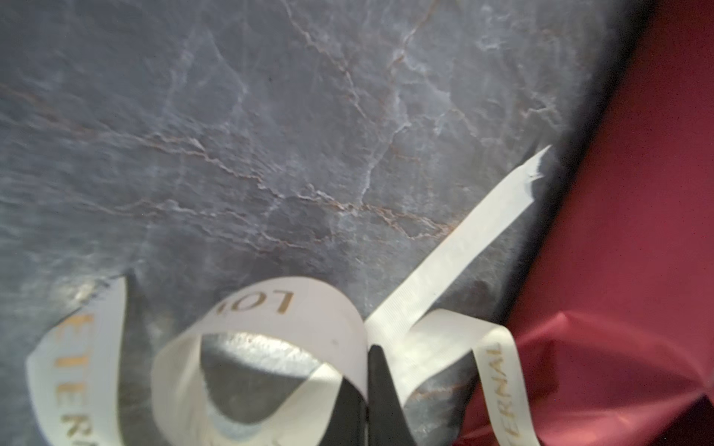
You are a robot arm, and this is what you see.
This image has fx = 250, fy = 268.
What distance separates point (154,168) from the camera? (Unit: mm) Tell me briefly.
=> Somewhere near 77 millimeters.
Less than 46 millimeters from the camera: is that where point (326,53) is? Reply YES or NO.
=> NO
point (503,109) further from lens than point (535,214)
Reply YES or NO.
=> NO
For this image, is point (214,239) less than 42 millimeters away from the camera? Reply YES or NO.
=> NO
